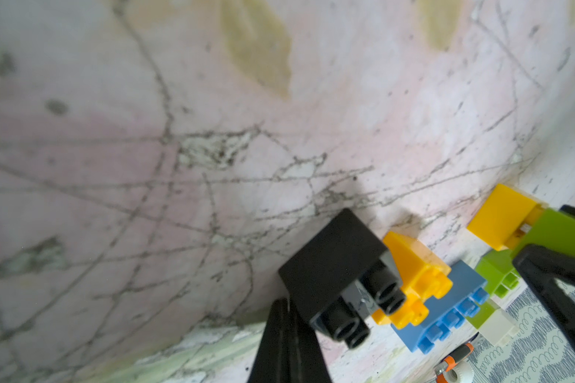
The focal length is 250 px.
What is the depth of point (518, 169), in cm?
15.0
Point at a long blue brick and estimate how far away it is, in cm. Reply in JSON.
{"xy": [449, 309], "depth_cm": 15.7}
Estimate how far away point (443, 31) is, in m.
0.067
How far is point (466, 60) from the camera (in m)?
0.078
